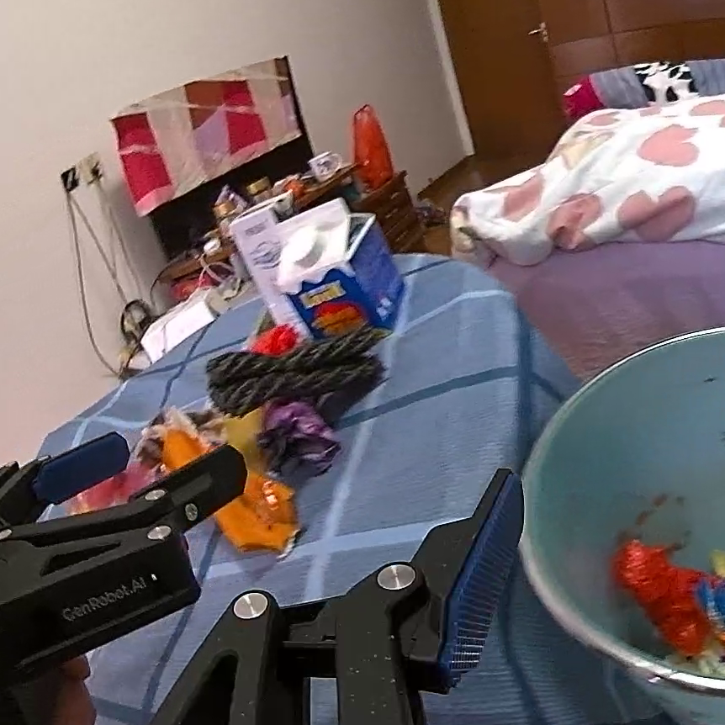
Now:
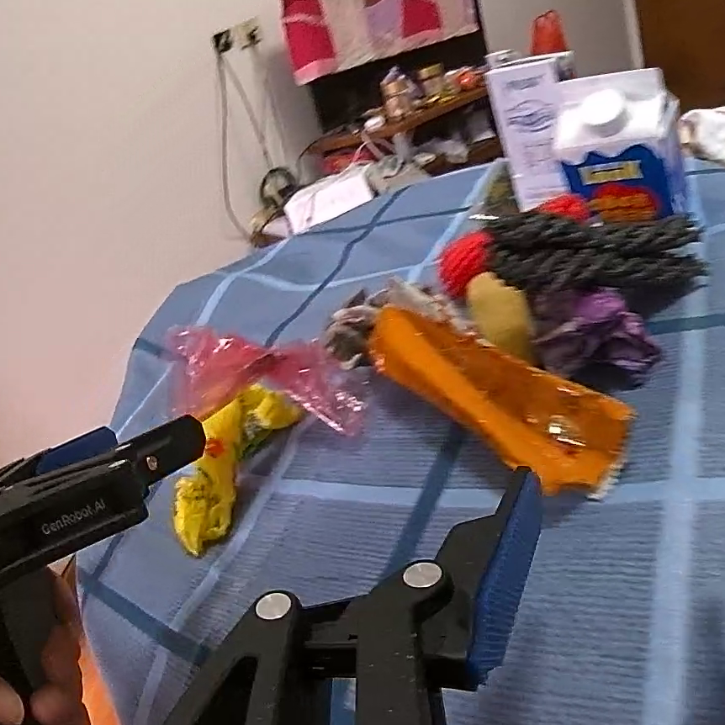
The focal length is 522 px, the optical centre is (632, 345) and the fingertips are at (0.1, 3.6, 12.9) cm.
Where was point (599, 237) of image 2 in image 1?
[280, 362]
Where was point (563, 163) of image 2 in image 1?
[287, 294]
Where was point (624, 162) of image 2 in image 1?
[328, 285]
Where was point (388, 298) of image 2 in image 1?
[171, 422]
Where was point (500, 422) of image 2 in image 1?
[232, 511]
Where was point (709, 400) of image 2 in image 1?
[361, 475]
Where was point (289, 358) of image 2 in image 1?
[125, 479]
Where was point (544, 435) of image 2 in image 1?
[256, 516]
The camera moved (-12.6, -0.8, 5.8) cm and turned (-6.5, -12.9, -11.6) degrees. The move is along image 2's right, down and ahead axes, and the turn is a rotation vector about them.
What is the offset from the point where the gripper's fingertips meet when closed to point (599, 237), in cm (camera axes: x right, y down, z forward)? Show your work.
Same point in image 1: (280, 362)
Lens distortion: too large to triangulate
Estimated depth ≈ 23.6 cm
Right of the camera = (x − centre x) × depth / focal length = (599 − 632) × 23.6 / 522 = -1.5 cm
Down from the camera = (y − centre y) × depth / focal length = (237 − 345) × 23.6 / 522 = -4.9 cm
Offset = (right, down, depth) − fingertips = (-1.5, -4.9, 23.6) − (0.1, 3.6, 12.9) = (-1.6, -8.5, 10.7) cm
Would closing now pinch that exact spot? no
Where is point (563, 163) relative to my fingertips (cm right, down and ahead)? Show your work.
Same point in image 1: (287, 294)
Lens distortion: too large to triangulate
Estimated depth ≈ 32.5 cm
Right of the camera ≈ -4.6 cm
Down from the camera ≈ -11.9 cm
Offset = (right, down, depth) − fingertips = (-4.6, -11.9, 32.5) − (0.1, 3.6, 12.9) = (-4.7, -15.5, 19.6) cm
Would closing now pinch that exact spot? no
